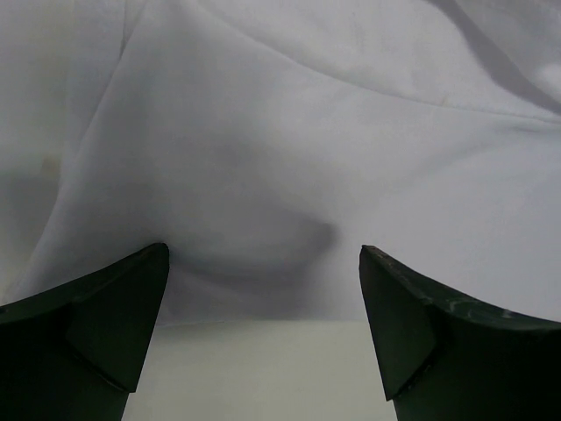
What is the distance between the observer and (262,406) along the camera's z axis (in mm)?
224

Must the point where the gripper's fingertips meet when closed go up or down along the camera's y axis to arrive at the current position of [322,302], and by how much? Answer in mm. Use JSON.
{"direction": "down", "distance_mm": 32}

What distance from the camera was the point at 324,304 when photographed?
193 mm

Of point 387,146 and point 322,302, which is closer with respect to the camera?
point 387,146

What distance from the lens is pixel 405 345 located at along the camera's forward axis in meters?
0.096

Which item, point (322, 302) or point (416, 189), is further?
point (322, 302)

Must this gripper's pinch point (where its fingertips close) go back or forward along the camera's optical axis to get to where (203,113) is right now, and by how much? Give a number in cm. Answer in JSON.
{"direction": "back", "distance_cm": 2.1}

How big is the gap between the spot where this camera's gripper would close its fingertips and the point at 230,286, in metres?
0.033

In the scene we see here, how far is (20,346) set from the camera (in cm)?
6.6

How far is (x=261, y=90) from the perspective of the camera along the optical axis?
0.427ft

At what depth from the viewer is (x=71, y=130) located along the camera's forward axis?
4.74 inches

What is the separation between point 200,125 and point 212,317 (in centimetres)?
9.8

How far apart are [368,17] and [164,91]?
0.080 meters

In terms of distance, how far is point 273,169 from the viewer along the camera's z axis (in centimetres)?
14.7

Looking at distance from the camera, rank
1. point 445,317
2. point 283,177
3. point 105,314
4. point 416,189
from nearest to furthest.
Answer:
1. point 445,317
2. point 105,314
3. point 283,177
4. point 416,189

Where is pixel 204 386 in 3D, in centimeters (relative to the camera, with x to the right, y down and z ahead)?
(-4.1, 10.1, 20.1)

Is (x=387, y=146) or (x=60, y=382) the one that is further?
(x=387, y=146)

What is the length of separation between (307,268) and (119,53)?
12.4 centimetres

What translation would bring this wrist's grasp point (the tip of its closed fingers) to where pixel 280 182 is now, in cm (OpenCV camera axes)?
(0.8, -3.0, 0.1)

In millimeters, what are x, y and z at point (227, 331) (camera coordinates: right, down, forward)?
(-25, 63, 184)

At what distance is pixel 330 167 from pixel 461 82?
0.068 metres

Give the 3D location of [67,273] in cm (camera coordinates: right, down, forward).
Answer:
(-8.7, 2.5, 14.4)

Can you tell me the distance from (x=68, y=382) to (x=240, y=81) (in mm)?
106

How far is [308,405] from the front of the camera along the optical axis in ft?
0.776

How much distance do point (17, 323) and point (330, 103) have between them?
0.122 m

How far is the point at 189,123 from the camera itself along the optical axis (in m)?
0.129

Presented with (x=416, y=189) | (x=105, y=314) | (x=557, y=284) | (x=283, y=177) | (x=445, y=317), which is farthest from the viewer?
(x=557, y=284)
